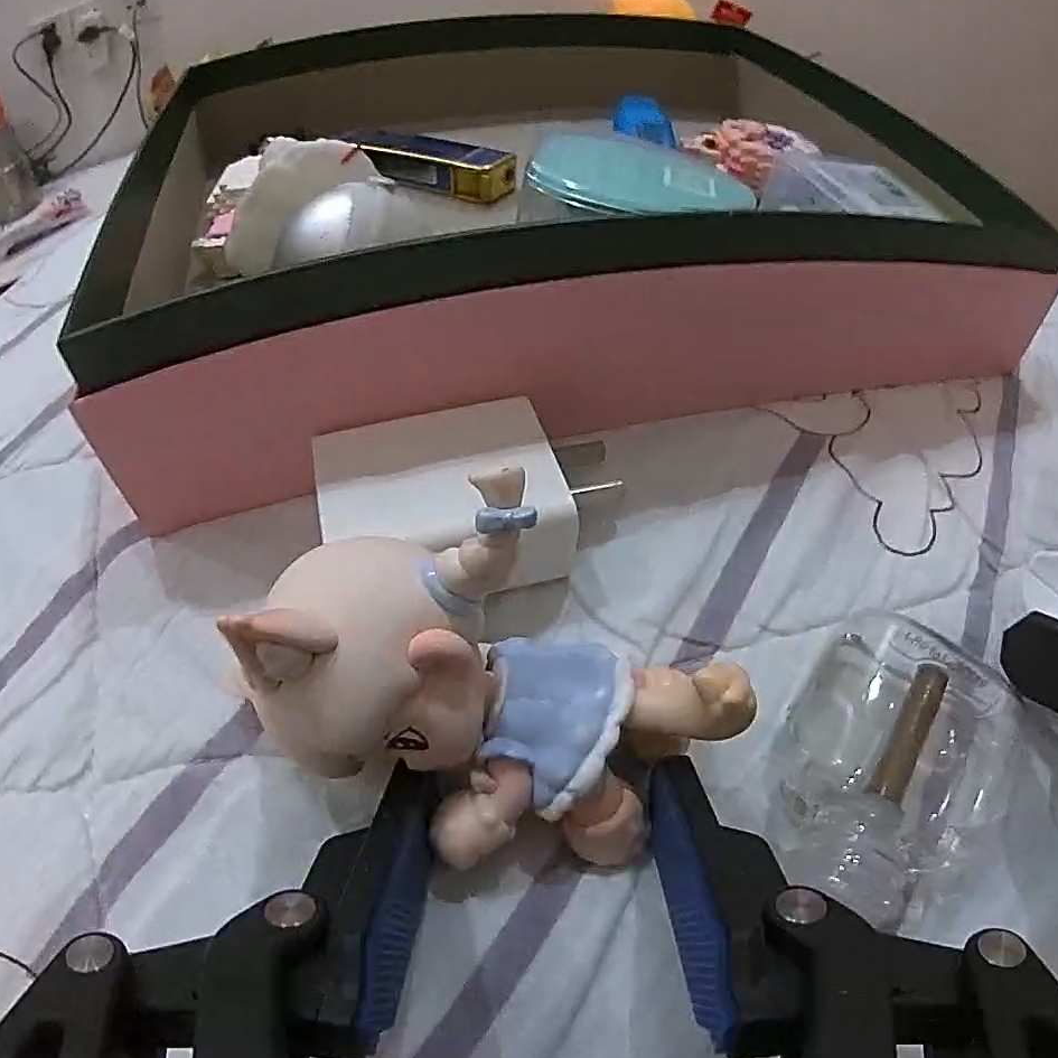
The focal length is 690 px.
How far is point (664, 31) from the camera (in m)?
0.258
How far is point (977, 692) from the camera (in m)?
0.132
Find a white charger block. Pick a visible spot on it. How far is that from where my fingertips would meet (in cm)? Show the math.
Where the fingertips would meet: pixel (535, 779), depth ≈ 13.1 cm
White charger block: pixel (394, 476), depth ≈ 13.4 cm
Ahead = object depth − fingertip depth = 13.4 − 13.1 = 0.3 cm
Right of the fingertips ≈ -2.8 cm
Down from the fingertips ≈ -5.9 cm
Total distance = √(ahead² + right² + down²) = √(0.3² + (-2.8)² + (-5.9)²) = 6.5 cm
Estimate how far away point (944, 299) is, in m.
0.157
